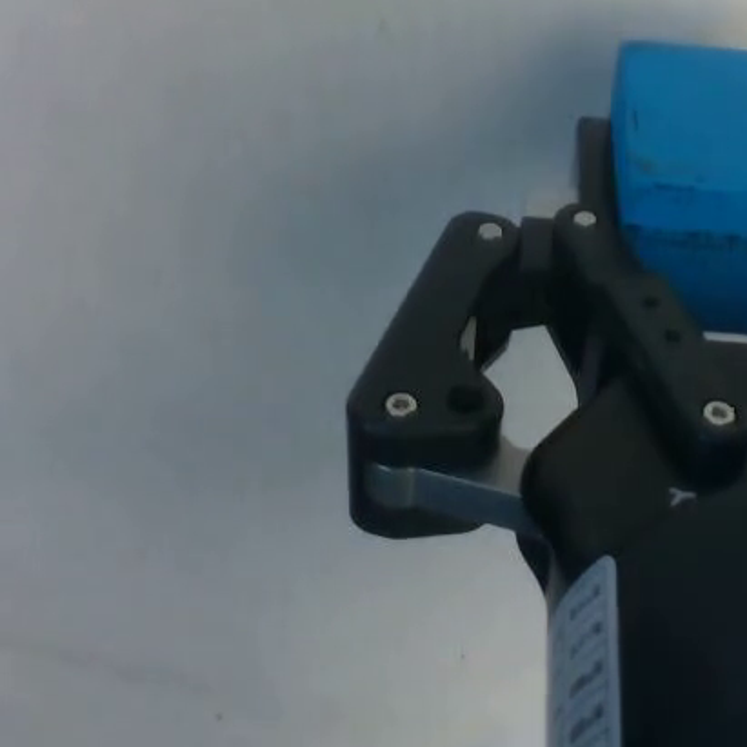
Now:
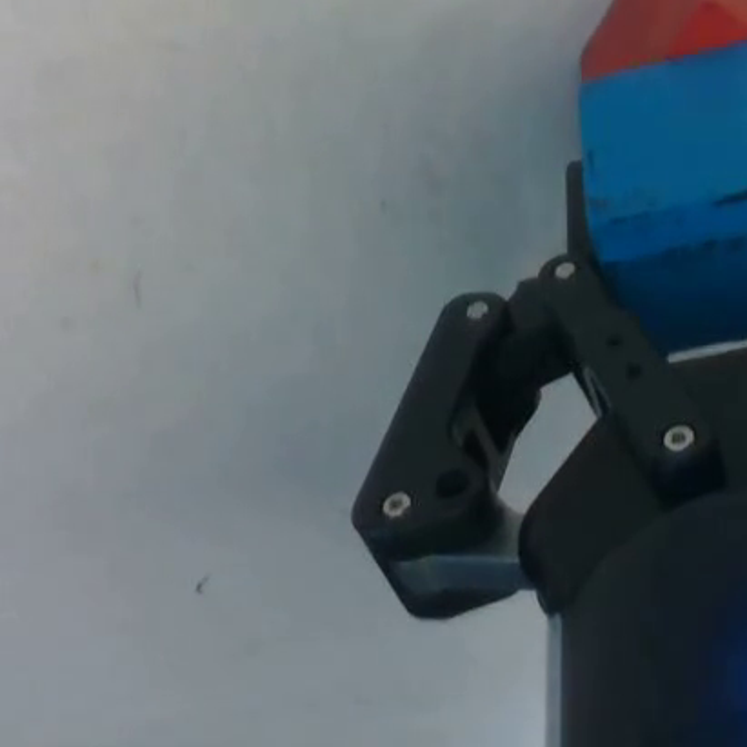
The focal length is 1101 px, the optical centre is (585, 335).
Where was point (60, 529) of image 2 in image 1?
[346, 376]
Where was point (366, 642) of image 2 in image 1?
[525, 595]
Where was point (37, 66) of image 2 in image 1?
out of view
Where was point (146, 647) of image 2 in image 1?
[306, 537]
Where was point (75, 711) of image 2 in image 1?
[159, 591]
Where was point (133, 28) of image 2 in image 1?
out of view
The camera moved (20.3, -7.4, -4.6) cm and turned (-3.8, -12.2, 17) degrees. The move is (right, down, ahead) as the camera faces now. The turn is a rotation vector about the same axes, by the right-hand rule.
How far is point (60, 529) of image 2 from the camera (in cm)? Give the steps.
Same point in image 1: (346, 376)
Lens distortion: small
Without the rotation = (346, 376) rotated by (3.8, 12.2, -17) degrees = (592, 336)
Disparity in x = 592 - 60 = 532 px
Pixels from centre = 592 - 585 = 7 px
Depth = (focal length * move right - pixels from centre * move ahead) / disparity = (1101 * 20.3 - 7 * (-4.6)) / 532 = (22350.3 - (-32.2)) / 532 = 22382.5 / 532 = 42.1 cm
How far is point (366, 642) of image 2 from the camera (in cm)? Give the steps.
Same point in image 1: (525, 595)
Lens distortion: small
Without the rotation = (525, 595) rotated by (3.8, 12.2, -17) degrees = (826, 495)
Disparity in x = 826 - 366 = 460 px
Pixels from centre = 826 - 585 = 241 px
Depth = (focal length * move right - pixels from centre * move ahead) / disparity = (1101 * 20.3 - 241 * (-4.6)) / 460 = (22350.3 - (-1108.6)) / 460 = 23458.9 / 460 = 51.0 cm
